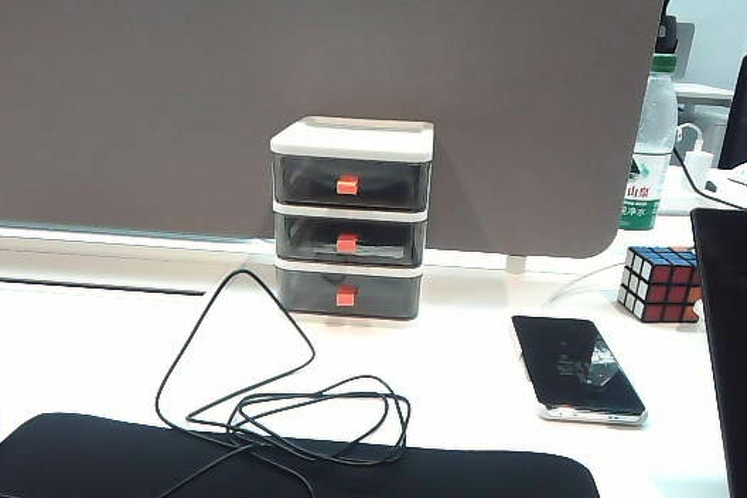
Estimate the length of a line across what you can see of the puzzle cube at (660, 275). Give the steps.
Real span ≈ 6.9 cm
Edges: (659, 322), (661, 248)
Apparent span = sqrt((661 - 659)^2 + (322 - 248)^2) = 74 px
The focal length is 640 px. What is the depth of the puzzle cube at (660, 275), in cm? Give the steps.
Depth = focal length * real span / apparent span = 640 * 6.9 / 74 = 59.7 cm
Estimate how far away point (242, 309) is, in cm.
59.6
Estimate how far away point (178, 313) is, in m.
0.580
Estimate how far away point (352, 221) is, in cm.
53.8
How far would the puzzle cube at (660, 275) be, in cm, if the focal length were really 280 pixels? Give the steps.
Depth = focal length * real span / apparent span = 280 * 6.9 / 74 = 26.1 cm
